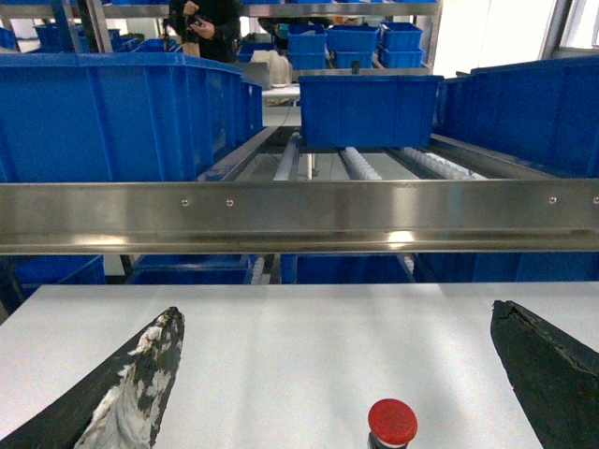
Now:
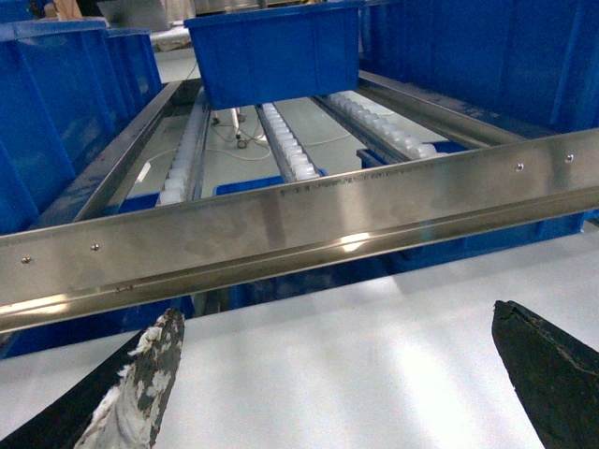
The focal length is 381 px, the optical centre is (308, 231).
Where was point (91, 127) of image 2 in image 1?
[222, 138]
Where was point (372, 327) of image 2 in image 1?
[415, 313]
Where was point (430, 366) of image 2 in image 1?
[460, 346]
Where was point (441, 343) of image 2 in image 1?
[472, 334]
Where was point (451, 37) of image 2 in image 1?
[513, 108]
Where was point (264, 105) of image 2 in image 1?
[347, 148]
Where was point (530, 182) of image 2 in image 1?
[562, 215]
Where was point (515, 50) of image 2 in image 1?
[562, 118]
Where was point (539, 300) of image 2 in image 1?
[566, 320]
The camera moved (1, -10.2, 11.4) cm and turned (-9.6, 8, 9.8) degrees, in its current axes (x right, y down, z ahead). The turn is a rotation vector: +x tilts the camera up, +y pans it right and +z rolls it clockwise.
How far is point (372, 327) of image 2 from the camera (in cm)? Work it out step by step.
Same point in image 1: (415, 313)
Lens distortion: small
Corrected for the turn = (415, 313) rotated by (9.6, -8, -9.8) degrees = (365, 233)
Disparity in y = 233 − 327 = -94 px
Pixels from centre = 233 − 231 = 2 px
Depth = (focal length × move down − pixels from centre × move ahead) / disparity = (381 × (-10.2) − 2 × 11.4) / (-94) = (-3886.2 − 22.8) / (-94) = -3909 / (-94) = 41.6 cm
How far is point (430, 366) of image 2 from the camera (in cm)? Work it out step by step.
Same point in image 1: (460, 346)
Lens distortion: small
Corrected for the turn = (460, 346) rotated by (9.6, -8, -9.8) degrees = (408, 255)
Disparity in y = 255 − 366 = -111 px
Pixels from centre = 255 − 231 = 24 px
Depth = (focal length × move down − pixels from centre × move ahead) / disparity = (381 × (-10.2) − 24 × 11.4) / (-111) = (-3886.2 − 273.6) / (-111) = -4159.8 / (-111) = 37.5 cm
